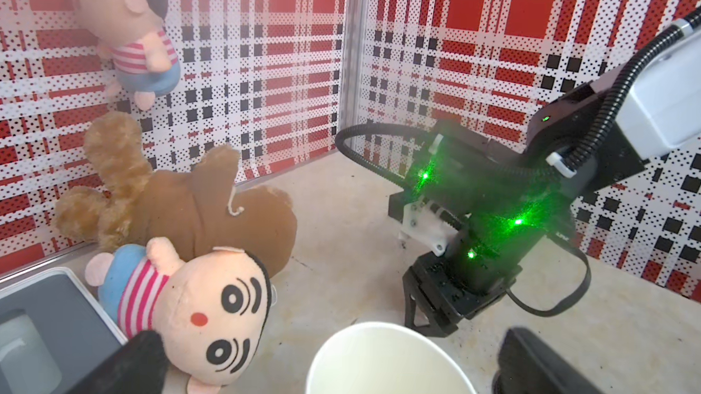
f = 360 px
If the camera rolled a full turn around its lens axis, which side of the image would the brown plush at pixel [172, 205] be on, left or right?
left
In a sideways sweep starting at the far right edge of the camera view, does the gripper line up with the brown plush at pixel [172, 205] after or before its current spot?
after
